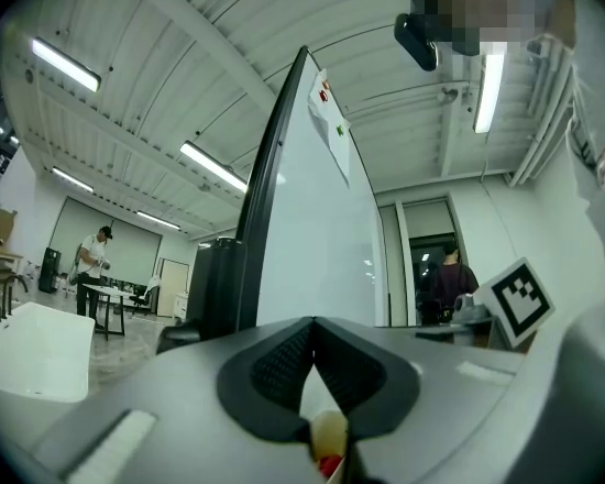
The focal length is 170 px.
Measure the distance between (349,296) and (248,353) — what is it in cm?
25.6

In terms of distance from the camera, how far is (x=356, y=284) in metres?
0.34

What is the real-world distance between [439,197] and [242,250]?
2.77 meters

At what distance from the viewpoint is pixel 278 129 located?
14.3cm

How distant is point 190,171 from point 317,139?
2828mm

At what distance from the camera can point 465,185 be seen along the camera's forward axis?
164.1 cm

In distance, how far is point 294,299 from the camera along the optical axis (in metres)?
0.14

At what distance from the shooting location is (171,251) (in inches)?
159.14

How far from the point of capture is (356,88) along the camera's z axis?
3.563 feet

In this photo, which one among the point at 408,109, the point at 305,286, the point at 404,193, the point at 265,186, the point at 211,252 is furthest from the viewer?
the point at 404,193

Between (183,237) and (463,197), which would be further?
(183,237)

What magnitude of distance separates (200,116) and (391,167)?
2.38 m

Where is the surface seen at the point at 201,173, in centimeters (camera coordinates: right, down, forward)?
(-158.3, -106.0, 229.3)

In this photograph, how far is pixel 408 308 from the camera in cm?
166.5

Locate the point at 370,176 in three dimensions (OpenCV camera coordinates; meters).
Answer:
(0.959, -0.942, 2.160)

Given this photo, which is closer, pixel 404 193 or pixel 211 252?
pixel 211 252

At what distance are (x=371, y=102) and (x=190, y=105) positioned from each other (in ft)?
5.72

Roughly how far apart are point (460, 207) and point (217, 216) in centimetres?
455.3

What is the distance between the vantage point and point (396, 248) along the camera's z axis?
2.01 m

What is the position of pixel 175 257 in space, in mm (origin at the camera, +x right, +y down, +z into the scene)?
(-3604, 460, 4131)

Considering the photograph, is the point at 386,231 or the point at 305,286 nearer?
the point at 305,286

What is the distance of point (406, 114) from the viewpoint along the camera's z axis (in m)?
1.21

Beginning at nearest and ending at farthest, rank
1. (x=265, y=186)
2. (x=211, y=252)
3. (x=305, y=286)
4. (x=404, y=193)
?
(x=211, y=252) < (x=265, y=186) < (x=305, y=286) < (x=404, y=193)
